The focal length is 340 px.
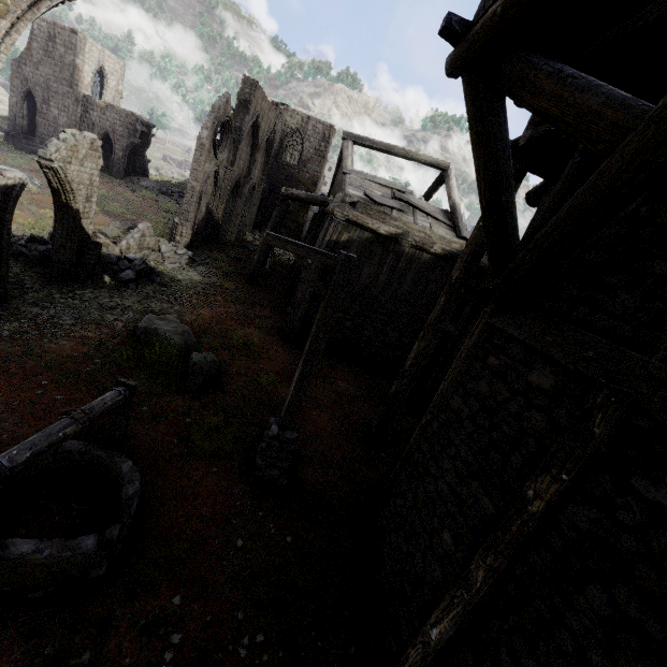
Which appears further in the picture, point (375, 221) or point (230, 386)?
point (375, 221)

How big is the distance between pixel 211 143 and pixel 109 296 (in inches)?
423

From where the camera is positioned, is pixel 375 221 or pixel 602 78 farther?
pixel 375 221

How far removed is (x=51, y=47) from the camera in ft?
99.2

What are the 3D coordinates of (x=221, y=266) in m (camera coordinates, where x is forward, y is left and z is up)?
(17.58, 5.69, 3.40)

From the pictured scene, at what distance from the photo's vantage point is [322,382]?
36.1 ft

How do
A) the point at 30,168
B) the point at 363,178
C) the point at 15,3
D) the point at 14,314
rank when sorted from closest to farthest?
the point at 15,3 < the point at 14,314 < the point at 363,178 < the point at 30,168

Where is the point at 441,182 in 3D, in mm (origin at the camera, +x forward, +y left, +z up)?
(16435, -5181, 7227)

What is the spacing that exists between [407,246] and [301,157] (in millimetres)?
23311

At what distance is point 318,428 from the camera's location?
8944 mm

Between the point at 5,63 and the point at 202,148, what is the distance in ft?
227

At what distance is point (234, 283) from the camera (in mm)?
16481

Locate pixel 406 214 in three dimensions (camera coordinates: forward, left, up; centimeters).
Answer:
(1285, -273, 445)

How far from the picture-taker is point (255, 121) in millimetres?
22034

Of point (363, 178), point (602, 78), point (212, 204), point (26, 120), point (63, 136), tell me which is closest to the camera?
point (602, 78)

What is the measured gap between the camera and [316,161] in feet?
103

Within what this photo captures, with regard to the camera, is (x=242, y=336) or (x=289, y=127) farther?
(x=289, y=127)

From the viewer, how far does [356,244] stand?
40.9 ft

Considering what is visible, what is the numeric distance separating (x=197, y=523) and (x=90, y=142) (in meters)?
11.0

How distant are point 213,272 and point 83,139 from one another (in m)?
7.38

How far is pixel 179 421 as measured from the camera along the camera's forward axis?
7.54m

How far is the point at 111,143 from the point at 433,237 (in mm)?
39092

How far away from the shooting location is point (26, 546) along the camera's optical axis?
3973 millimetres
